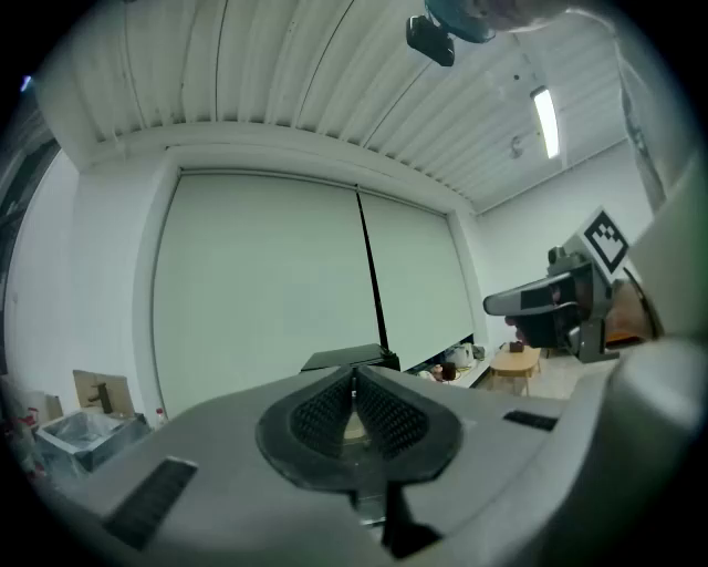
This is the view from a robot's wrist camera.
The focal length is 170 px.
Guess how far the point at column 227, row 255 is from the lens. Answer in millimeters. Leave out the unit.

1030

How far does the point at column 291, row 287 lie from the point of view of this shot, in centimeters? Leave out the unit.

120.2

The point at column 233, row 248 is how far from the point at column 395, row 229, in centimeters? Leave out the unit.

162.8

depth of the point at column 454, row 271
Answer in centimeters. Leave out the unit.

228.0

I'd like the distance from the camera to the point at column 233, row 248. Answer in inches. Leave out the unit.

41.7

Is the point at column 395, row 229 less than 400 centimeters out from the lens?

Yes

